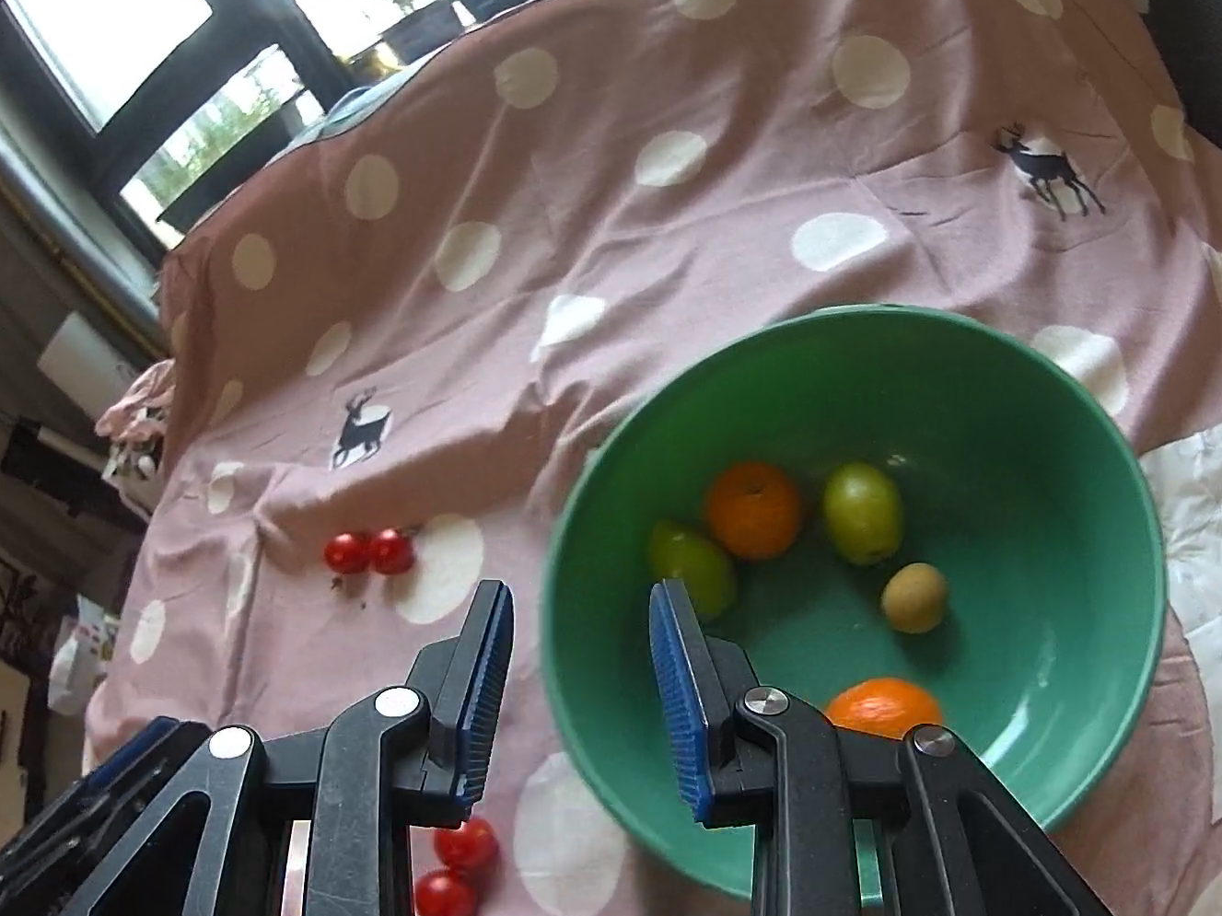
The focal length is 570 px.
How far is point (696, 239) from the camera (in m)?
0.392
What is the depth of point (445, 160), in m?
0.500
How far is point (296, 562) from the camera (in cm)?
36.8
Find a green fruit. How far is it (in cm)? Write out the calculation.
Pixel: (682, 555)
Opposite edges: (651, 531), (732, 602)
Span in the image = √((732 − 651)² + (602 − 531)²) = 108 px
Real span ≈ 4.4 cm
Depth = focal length × real span / span in the image = 570 × 4.4 / 108 = 23.2 cm
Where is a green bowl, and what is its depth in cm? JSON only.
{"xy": [1026, 497], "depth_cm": 17.1}
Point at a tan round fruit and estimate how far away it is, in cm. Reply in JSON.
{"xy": [913, 600], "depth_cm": 17.7}
